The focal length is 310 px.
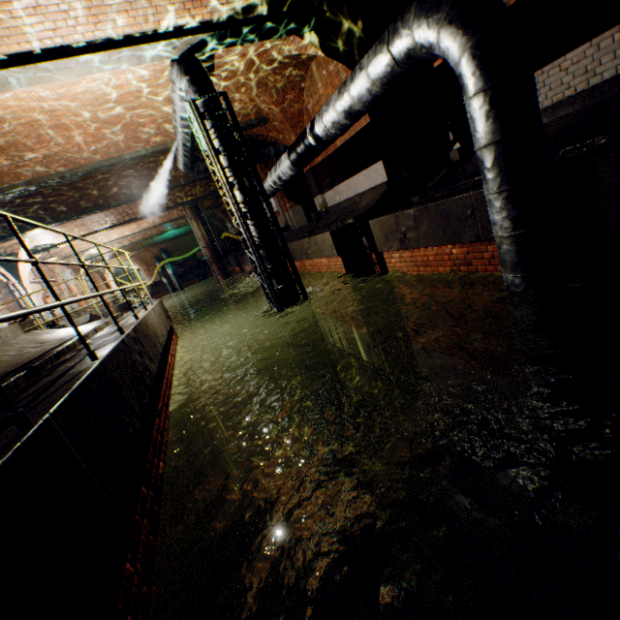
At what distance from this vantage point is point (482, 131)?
10.7 feet

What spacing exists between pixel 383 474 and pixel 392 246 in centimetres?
485

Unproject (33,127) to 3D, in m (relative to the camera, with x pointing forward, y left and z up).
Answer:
(7.30, 6.52, 4.30)

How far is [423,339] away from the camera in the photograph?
6.67 metres

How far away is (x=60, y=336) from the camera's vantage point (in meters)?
5.63

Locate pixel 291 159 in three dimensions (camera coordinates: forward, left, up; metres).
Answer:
(7.46, 0.45, 3.63)

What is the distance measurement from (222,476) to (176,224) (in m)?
26.8

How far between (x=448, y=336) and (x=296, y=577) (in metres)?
4.80

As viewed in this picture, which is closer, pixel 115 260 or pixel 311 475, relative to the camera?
pixel 311 475

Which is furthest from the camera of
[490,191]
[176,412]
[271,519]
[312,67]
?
[312,67]

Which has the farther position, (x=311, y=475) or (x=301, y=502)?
(x=311, y=475)

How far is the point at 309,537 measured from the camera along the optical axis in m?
5.68

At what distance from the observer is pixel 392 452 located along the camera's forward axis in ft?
23.1

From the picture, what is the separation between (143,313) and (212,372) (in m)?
12.8

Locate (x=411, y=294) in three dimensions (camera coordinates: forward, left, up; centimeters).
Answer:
(638, -208, 31)

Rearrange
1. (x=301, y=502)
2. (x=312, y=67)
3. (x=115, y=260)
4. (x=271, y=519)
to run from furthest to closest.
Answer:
(x=115, y=260), (x=312, y=67), (x=301, y=502), (x=271, y=519)

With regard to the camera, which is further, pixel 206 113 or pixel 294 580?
pixel 206 113

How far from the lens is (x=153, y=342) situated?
499 cm

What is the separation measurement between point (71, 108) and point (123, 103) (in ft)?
3.80

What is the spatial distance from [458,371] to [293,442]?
5.00 m

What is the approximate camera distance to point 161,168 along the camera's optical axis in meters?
13.1

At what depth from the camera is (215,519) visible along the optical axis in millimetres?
3883

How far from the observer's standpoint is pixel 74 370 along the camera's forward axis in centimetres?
265
